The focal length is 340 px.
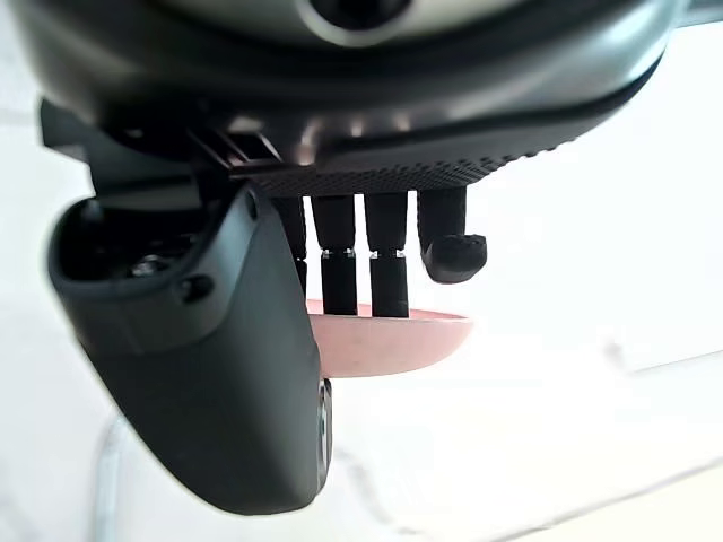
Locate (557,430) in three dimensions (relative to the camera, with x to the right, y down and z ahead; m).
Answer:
(0.257, 0.210, 0.456)

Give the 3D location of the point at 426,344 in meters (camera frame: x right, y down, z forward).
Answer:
(0.019, 0.023, 0.110)

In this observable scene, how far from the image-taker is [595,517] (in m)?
0.408

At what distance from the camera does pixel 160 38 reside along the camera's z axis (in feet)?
0.128

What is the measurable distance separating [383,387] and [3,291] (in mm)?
610

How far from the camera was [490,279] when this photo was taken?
53.7 cm

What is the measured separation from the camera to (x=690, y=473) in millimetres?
438

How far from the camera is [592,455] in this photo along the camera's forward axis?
1.461 ft

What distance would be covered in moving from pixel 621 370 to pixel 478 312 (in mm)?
215

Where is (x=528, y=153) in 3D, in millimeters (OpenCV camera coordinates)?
(31, -24, 66)

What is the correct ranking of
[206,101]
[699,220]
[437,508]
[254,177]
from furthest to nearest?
[699,220], [437,508], [254,177], [206,101]

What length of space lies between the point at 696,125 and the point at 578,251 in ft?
1.267

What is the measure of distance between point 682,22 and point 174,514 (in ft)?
1.910

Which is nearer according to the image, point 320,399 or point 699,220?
point 320,399

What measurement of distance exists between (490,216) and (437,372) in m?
0.280

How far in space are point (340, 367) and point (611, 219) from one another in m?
0.648

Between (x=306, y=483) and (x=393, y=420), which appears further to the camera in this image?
(x=393, y=420)

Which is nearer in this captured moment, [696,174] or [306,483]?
[306,483]

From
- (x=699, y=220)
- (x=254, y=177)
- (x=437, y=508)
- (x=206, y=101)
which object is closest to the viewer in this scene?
(x=206, y=101)

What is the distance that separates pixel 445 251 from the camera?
0.365ft

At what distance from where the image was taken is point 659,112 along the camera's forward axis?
0.648m

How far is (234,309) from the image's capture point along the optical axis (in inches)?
1.97

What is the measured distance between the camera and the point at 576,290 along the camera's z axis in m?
0.531
